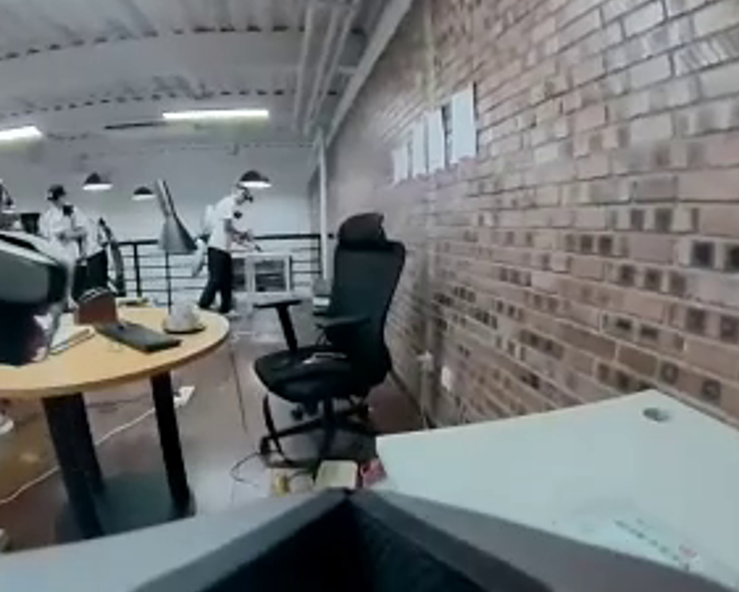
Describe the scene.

This is an indoor workspace with a brick wall on the right and a black office chair beside it. A round wooden table with items on it stands to the left, and a pale work surface is in the foreground. In the background, people in light tops stand near a dark railing under hanging lamps.

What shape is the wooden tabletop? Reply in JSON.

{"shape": "round"}

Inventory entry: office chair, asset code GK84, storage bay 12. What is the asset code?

GK84

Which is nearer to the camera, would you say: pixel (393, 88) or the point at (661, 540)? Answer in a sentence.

It's the point at (661, 540).

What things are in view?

Office chair, tables, lamps, papers, people, brick wall

